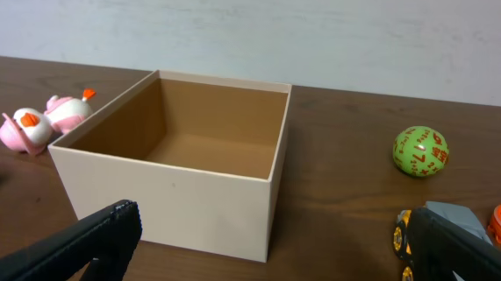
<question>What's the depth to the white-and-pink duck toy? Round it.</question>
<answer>Around 35 cm</answer>
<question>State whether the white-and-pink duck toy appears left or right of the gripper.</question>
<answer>Left</answer>
